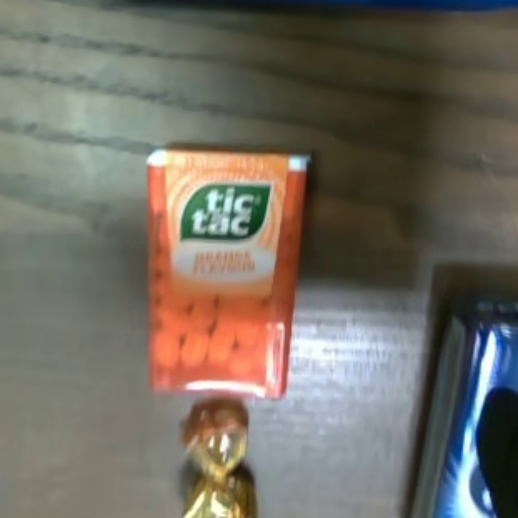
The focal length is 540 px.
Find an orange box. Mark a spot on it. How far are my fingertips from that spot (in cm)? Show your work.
Where the fingertips would meet: at (220, 419), depth ≈ 9.6 cm
Orange box: at (224, 194), depth ≈ 12.9 cm
Forward = object depth − fingertip depth = 12.9 − 9.6 = 3.3 cm
Right of the fingertips ≈ 0.1 cm
Down from the fingertips ≈ -4.2 cm
Total distance = √(forward² + right² + down²) = √(3.3² + 0.1² + (-4.2)²) = 5.3 cm
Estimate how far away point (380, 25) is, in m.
0.134
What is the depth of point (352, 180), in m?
0.142
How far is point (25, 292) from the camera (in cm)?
15.2
